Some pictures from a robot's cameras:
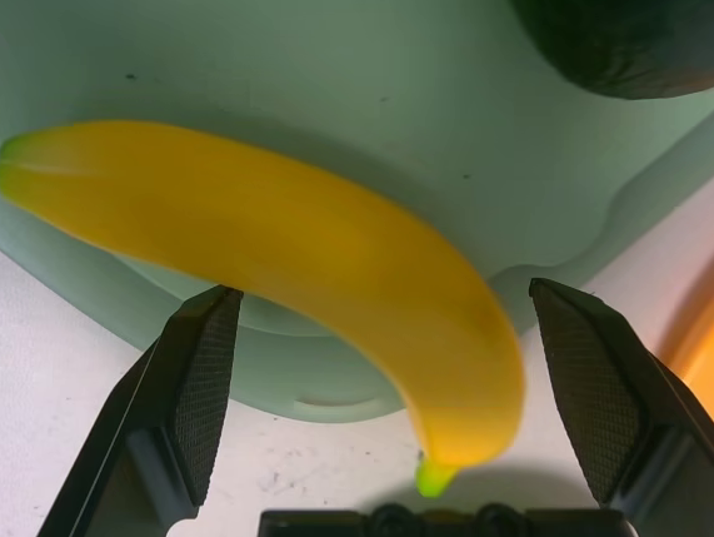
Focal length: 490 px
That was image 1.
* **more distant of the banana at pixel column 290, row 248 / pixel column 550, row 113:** Pixel column 550, row 113.
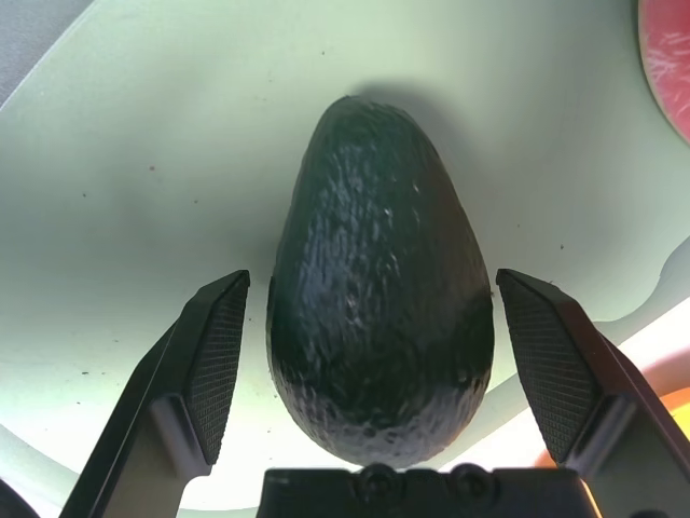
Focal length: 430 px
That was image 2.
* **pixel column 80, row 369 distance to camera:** 15.2 centimetres.
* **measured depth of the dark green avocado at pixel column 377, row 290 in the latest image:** 9.7 centimetres.
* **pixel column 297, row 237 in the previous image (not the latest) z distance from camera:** 11.5 centimetres.
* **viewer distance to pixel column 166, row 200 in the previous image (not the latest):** 10.9 centimetres.
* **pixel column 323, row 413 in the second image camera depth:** 10.6 centimetres.
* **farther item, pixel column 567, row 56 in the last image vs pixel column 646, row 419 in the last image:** Pixel column 567, row 56 in the last image.
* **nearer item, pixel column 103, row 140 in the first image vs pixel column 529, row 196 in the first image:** Pixel column 103, row 140 in the first image.
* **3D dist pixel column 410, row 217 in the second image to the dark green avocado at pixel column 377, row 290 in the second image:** 1.9 centimetres.
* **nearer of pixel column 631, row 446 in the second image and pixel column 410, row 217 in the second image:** Pixel column 631, row 446 in the second image.
